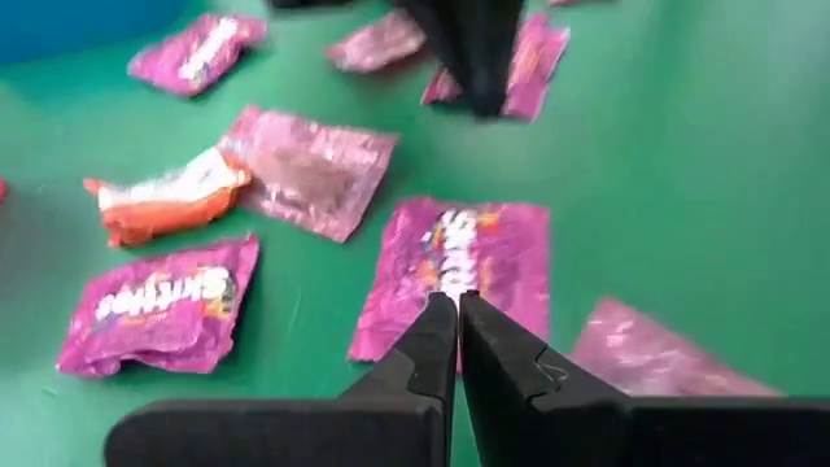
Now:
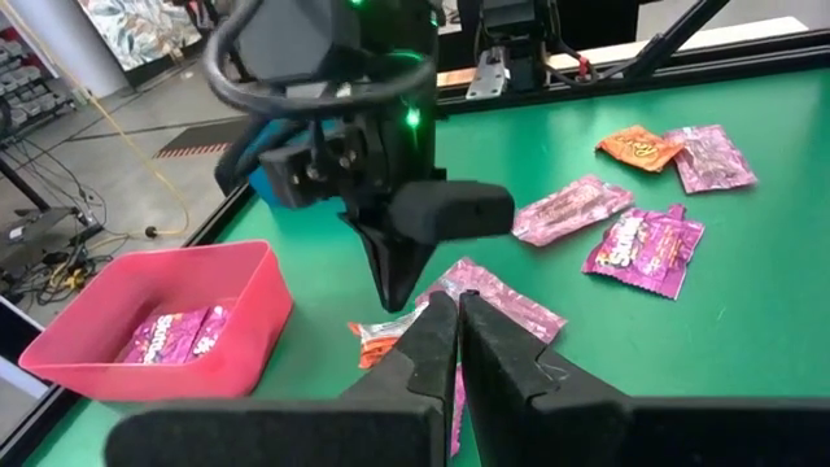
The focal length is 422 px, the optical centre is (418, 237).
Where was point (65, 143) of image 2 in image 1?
out of view
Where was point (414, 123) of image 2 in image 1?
out of view
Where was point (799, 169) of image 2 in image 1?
out of view
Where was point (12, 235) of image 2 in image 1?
out of view
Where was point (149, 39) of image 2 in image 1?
out of view
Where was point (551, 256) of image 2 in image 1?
[385, 88]
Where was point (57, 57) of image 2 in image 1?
out of view
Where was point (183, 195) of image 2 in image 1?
out of view
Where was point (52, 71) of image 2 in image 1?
out of view
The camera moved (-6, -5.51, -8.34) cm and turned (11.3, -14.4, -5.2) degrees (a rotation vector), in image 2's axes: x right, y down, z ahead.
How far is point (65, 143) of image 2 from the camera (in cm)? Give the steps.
Match in image 1: out of view, so can't triangulate
Estimated depth ≈ 428.9 cm
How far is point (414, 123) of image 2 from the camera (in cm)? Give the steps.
Match in image 1: out of view, so can't triangulate
Estimated depth ≈ 26.0 cm
